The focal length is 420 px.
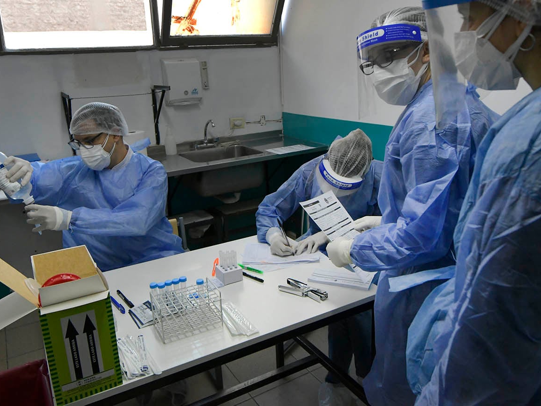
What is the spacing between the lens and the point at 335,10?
10.3ft

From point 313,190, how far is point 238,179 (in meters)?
1.31

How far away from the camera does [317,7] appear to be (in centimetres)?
332

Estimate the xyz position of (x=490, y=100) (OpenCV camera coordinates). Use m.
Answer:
(1.16, -0.54, 2.23)

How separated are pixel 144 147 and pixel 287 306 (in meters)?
1.34

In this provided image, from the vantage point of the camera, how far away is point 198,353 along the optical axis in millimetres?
1176

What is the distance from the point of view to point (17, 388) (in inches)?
49.0

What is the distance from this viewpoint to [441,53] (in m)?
0.84

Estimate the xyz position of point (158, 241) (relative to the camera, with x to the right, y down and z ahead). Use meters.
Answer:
(-0.56, 0.19, 2.08)

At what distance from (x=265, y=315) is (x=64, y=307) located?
617mm

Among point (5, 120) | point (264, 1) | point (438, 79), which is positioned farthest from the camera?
point (264, 1)

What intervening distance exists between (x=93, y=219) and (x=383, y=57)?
1336 millimetres

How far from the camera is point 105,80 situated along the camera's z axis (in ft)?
10.3

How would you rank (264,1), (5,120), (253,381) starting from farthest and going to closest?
(264,1) > (5,120) > (253,381)

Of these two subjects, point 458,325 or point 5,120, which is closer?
point 458,325

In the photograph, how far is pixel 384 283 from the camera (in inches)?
50.7

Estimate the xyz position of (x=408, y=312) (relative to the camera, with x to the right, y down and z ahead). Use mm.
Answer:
(401, 317, 1220)

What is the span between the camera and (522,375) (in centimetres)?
68

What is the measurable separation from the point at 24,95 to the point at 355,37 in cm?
233

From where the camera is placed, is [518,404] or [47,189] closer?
[518,404]

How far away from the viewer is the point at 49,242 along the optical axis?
297 centimetres

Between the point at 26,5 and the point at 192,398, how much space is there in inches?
106

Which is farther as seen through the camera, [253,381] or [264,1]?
[264,1]
